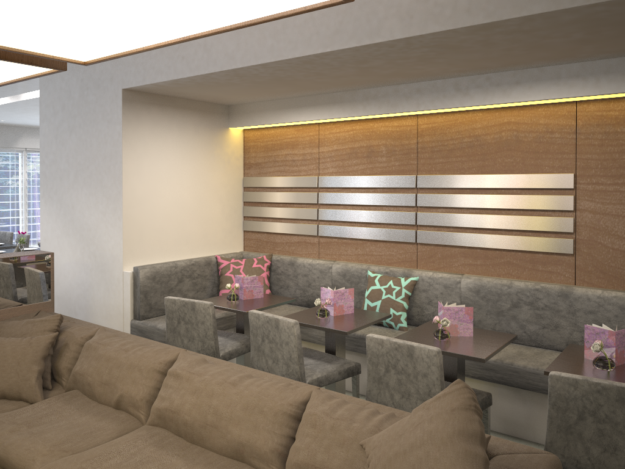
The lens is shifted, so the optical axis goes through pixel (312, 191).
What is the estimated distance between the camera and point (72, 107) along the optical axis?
14.6 feet

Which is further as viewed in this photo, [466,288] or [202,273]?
[202,273]

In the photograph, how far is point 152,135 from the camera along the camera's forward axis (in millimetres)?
4251

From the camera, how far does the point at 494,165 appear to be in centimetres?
365

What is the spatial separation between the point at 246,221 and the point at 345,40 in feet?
8.43

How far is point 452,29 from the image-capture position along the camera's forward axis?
2.48 m

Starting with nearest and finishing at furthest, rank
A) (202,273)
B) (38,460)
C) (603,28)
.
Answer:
(38,460), (603,28), (202,273)

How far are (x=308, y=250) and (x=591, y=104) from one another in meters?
2.41

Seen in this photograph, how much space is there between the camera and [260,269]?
4.50 meters

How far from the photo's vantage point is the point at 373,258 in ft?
13.9

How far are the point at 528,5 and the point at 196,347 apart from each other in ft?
8.48

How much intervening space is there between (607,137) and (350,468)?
2532mm

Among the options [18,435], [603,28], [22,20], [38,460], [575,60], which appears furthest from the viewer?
[575,60]

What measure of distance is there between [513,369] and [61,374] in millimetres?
2464

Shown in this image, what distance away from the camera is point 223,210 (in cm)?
487

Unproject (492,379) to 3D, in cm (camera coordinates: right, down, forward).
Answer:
(104, 108, 310)

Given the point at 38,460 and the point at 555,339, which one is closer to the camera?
the point at 38,460

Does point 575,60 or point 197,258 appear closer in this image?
point 575,60

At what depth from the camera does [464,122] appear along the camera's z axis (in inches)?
148

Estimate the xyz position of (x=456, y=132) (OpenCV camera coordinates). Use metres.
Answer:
(1.01, -0.42, 3.81)

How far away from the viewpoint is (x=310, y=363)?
119 inches

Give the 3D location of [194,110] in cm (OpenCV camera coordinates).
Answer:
(-100, -70, 459)

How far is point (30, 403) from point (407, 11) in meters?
2.68
